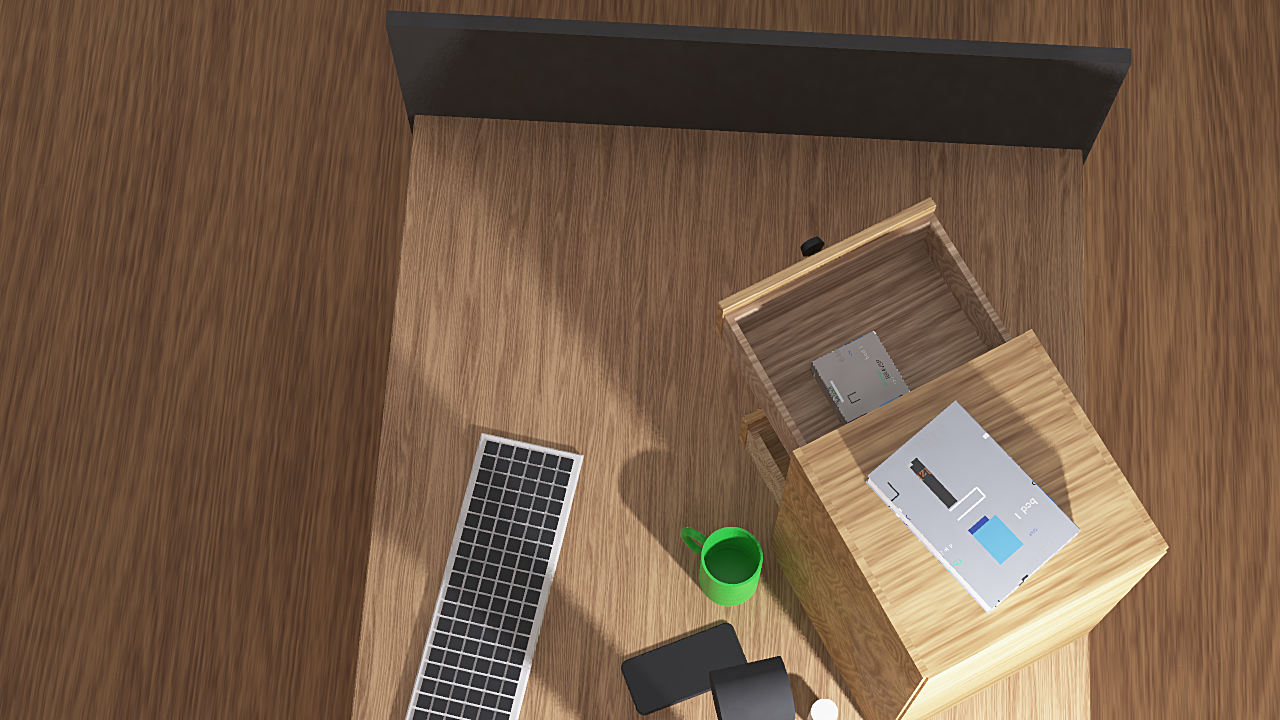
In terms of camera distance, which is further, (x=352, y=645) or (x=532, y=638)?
(x=352, y=645)

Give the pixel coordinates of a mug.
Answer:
[727,563]

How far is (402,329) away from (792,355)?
1.911ft

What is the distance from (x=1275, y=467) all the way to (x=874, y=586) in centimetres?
135.9

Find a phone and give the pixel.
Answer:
(680, 668)

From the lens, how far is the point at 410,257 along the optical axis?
2665mm

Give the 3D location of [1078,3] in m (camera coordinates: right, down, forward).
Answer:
(0.743, -0.604, 3.507)

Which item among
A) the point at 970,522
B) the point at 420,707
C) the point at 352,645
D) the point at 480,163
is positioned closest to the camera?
the point at 970,522

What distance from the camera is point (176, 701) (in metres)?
3.114

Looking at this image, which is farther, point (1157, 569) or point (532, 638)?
point (1157, 569)

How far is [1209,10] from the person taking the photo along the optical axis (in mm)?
3502

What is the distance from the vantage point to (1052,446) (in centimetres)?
215.4

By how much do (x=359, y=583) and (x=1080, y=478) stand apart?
1377mm

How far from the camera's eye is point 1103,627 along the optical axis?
10.331 feet

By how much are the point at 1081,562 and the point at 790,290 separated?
423 mm

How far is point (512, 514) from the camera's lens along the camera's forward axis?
2535mm

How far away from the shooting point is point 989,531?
210.0 cm

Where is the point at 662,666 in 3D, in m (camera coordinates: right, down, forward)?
(0.027, 0.367, 2.479)

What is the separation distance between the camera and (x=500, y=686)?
8.079 ft
